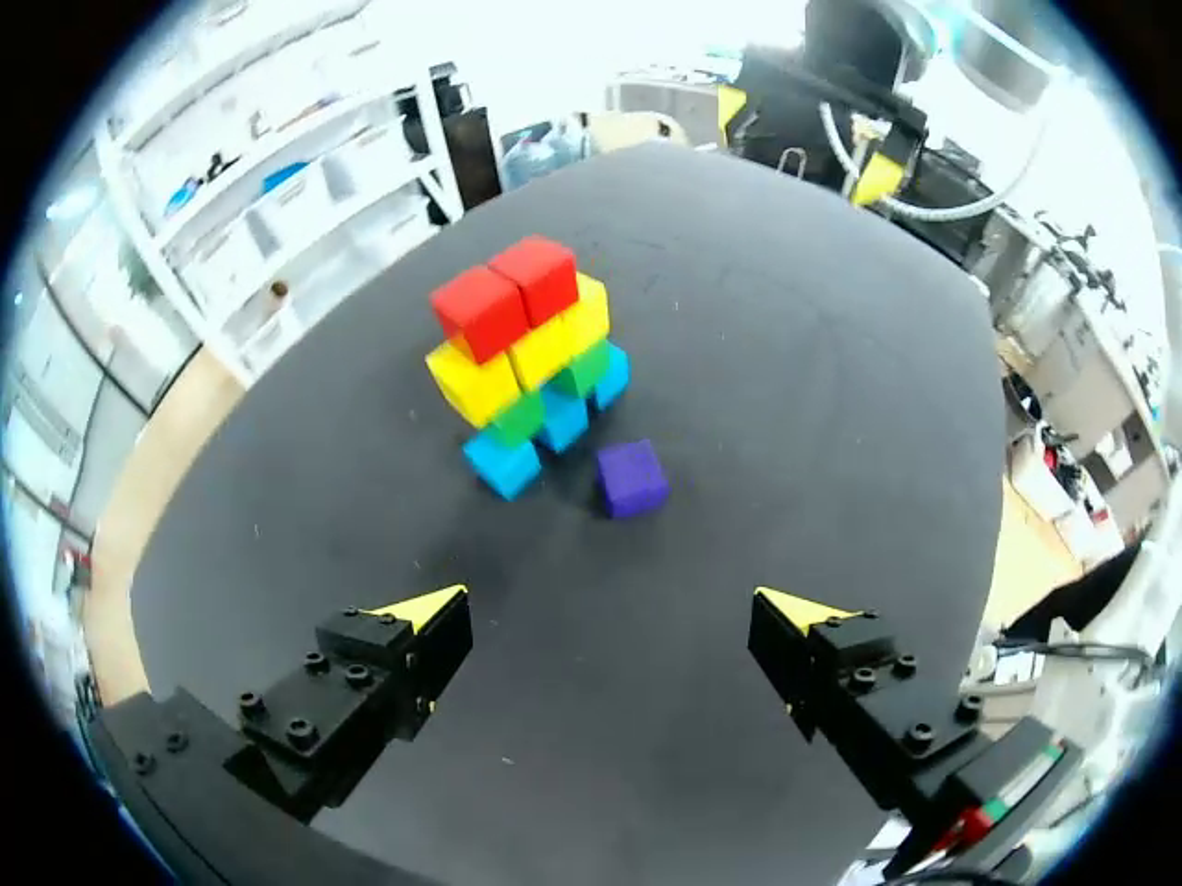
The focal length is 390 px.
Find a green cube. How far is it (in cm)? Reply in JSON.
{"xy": [584, 373], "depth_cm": 21.5}
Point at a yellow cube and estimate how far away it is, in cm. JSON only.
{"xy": [482, 388], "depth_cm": 17.1}
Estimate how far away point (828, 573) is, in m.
0.200
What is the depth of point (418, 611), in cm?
8.3
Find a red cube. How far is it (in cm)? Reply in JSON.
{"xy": [536, 263], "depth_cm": 15.7}
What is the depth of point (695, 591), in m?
0.200
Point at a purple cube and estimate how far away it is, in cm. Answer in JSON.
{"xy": [634, 484], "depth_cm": 20.1}
